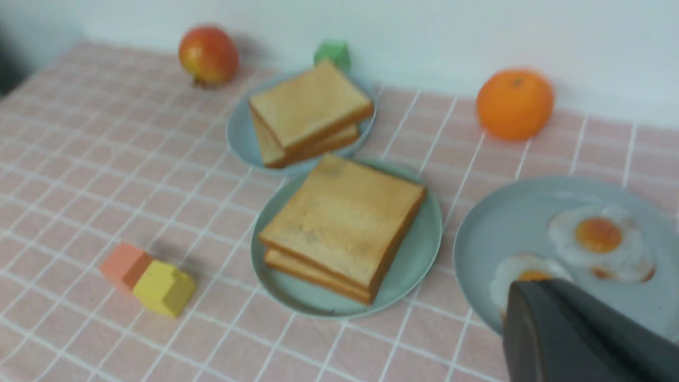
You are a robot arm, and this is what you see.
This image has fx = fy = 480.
Operator: Could you tell me the width of the top slice at x=316, y=102 (cm)?
Robot: 11.5
Operator: Hey, how wide's the orange block at x=123, y=267 (cm)?
Robot: 3.8
